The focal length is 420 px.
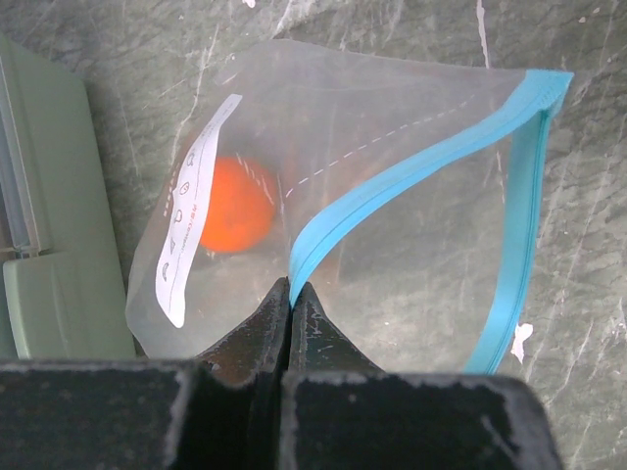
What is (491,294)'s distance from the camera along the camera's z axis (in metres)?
0.34

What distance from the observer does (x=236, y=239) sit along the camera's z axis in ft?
1.09

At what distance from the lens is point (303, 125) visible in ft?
1.15

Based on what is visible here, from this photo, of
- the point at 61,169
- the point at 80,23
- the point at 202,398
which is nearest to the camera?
the point at 202,398

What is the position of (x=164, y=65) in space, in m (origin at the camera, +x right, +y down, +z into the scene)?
(-0.133, -0.151, 0.375)

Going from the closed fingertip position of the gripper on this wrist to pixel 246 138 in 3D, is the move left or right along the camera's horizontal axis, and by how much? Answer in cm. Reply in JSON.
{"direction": "left", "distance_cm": 5.1}

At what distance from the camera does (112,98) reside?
0.39 m

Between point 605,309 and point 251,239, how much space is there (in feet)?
0.94

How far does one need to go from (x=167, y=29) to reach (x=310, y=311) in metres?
0.35

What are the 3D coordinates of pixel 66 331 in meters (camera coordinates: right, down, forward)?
(-0.174, 0.068, 0.294)

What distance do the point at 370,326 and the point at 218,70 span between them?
0.26 meters

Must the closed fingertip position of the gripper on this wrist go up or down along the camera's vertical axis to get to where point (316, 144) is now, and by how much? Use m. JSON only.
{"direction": "up", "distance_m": 0.093}

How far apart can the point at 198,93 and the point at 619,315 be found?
0.39 m

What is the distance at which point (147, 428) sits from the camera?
3.1 cm

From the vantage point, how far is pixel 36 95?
0.32 m

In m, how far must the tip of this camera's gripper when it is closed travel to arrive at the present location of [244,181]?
0.19

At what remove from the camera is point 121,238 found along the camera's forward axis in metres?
0.40

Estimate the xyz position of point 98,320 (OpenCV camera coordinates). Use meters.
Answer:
(-0.176, 0.070, 0.345)

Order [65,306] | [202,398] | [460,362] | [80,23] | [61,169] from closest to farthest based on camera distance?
[202,398], [65,306], [61,169], [460,362], [80,23]

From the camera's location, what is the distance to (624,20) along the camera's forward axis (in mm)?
304

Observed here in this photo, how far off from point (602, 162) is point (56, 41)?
481 mm

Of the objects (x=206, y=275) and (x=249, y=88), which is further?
(x=206, y=275)

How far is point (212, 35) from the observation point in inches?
14.33

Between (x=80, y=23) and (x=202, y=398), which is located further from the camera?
(x=80, y=23)

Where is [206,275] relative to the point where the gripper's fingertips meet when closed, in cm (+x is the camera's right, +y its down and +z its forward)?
(-9.3, 1.9, 23.8)

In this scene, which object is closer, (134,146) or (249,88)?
(249,88)

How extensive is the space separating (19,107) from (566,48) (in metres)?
0.40
